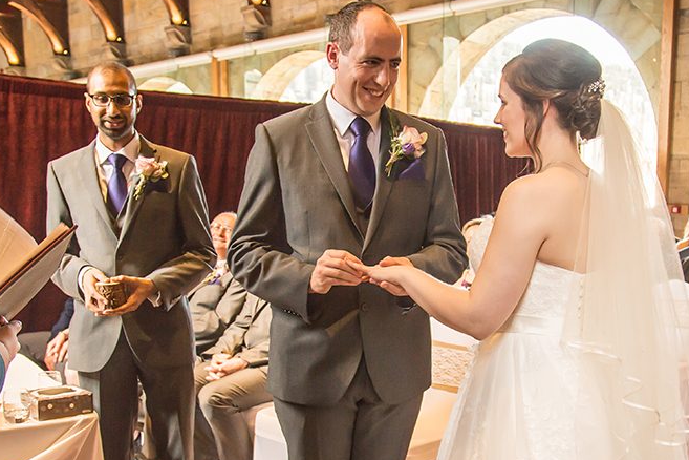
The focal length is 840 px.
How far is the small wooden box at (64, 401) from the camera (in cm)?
247.9
